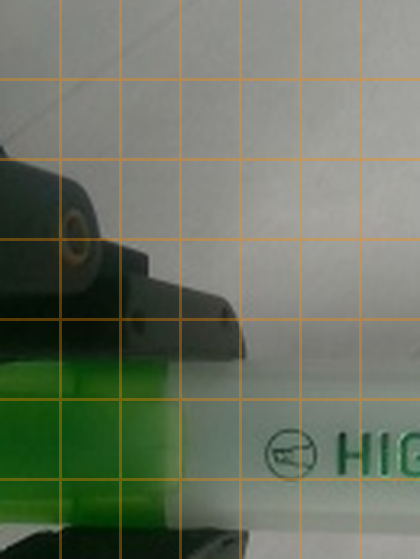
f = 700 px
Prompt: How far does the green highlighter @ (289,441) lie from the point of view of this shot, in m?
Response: 0.079 meters

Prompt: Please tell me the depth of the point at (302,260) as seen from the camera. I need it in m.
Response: 0.156 meters

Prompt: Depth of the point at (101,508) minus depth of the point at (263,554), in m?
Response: -0.061 meters

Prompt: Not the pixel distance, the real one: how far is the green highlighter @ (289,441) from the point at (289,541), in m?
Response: 0.075 meters

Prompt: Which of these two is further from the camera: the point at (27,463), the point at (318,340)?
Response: The point at (318,340)

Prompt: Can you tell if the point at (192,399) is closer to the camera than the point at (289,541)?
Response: Yes

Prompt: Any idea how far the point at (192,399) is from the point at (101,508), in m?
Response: 0.017 meters

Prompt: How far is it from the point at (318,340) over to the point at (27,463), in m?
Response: 0.085 meters

